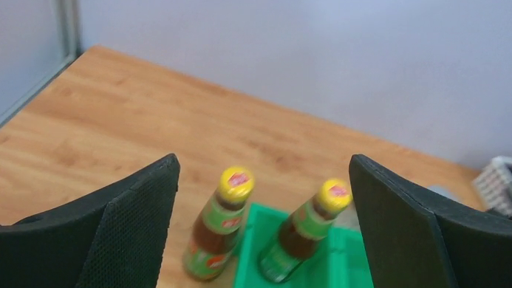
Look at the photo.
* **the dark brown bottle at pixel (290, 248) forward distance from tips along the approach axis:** 4 cm.
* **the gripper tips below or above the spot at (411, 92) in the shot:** Below.
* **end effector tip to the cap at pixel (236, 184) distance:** 15 cm.
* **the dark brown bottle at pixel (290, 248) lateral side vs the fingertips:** Right.
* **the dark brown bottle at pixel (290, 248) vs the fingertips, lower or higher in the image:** Lower.
